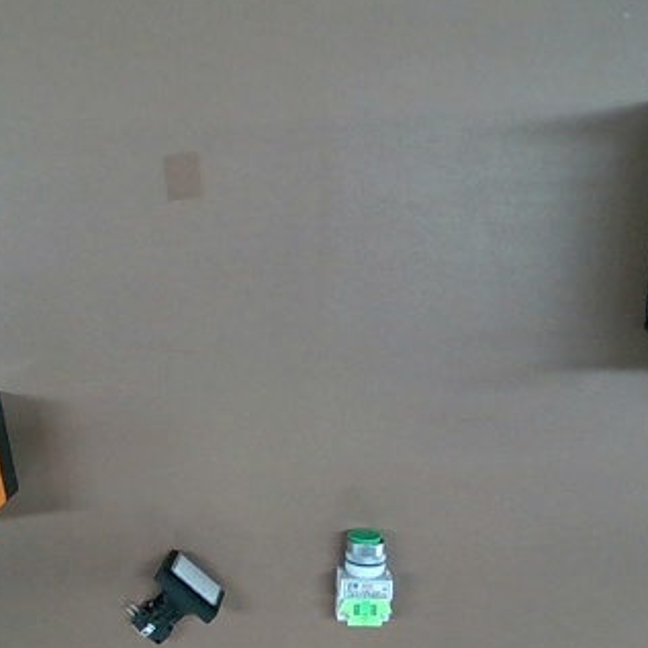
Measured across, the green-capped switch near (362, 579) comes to 4 centimetres.
